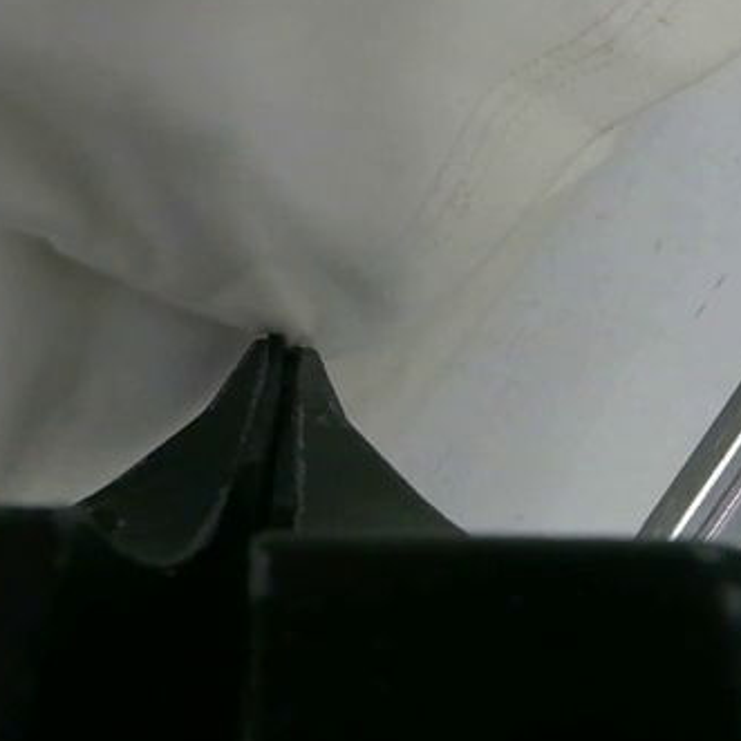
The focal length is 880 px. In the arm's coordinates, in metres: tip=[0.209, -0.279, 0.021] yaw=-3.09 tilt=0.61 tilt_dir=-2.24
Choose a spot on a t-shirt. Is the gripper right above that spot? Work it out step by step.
T-shirt: pixel (283, 10)
Going straight down, the gripper lands at: (272, 343)
Error right in the image ≈ 0.001 m
Error up in the image ≈ 0.058 m
Image right, in the arm's axes = (cos(yaw), sin(yaw)) = (cos(-3.09), sin(-3.09)) = (-0.999, -0.052)
Image up, in the arm's axes = (-sin(yaw), cos(yaw)) = (0.052, -0.999)
Move = error right × image right + error up × image up = 0.001 × (-0.999, -0.052) + 0.058 × (0.052, -0.999) = (0.002, -0.058) m
Target = tip + move = (0.209, -0.279) + (0.002, -0.058) = (0.211, -0.337) m
Distance to move = √(0.002² + (-0.058)²) = 0.058 m
Lined up (within 0.02 m)? 0.058 ≥ 0.02, so no
